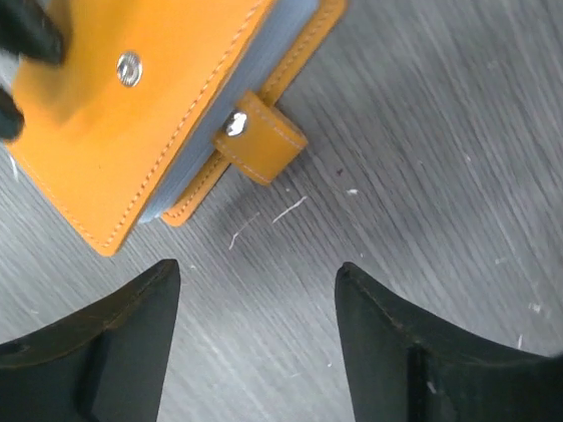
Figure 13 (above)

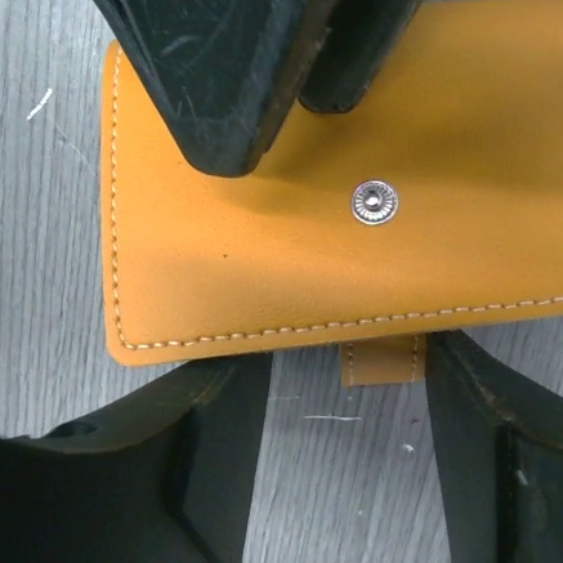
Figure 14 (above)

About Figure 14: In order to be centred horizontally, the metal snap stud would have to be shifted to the left.
